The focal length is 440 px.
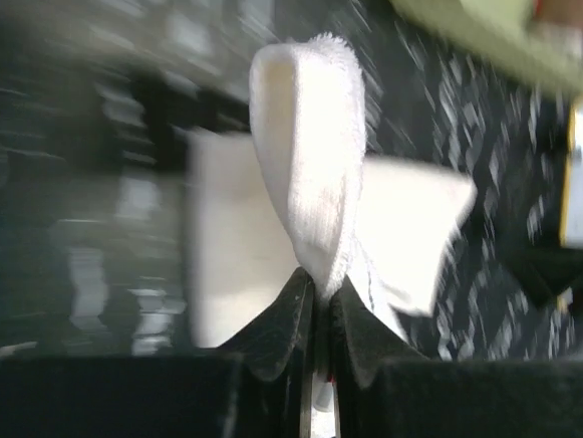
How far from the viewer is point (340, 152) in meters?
0.116

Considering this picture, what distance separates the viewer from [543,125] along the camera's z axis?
48.5cm

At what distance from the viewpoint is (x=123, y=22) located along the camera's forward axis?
263 mm

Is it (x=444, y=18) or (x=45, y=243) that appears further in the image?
(x=444, y=18)

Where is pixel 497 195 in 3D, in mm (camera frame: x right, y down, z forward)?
(238, -27, 481)

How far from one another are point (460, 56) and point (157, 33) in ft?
0.888

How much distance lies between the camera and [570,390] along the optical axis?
30 millimetres

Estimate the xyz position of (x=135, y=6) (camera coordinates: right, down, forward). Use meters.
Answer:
(-0.091, -0.126, 0.264)

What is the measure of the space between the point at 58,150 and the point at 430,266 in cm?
35.9

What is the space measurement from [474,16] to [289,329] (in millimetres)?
292

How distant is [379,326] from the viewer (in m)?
0.088

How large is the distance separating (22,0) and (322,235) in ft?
0.740

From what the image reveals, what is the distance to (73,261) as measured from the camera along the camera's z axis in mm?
291

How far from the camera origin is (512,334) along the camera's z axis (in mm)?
592

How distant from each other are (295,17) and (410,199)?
7.81 inches

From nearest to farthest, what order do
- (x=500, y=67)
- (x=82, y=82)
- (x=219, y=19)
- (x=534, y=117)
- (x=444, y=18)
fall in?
(x=82, y=82)
(x=219, y=19)
(x=444, y=18)
(x=500, y=67)
(x=534, y=117)

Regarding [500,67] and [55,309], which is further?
[500,67]

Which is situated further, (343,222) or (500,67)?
(500,67)

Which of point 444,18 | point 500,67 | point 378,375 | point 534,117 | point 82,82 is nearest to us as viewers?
point 378,375

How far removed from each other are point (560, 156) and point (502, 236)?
0.131 m

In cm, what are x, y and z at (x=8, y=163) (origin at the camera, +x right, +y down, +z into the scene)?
(-16.0, -3.2, 25.9)

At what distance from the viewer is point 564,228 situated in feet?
1.732

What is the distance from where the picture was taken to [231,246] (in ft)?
1.116
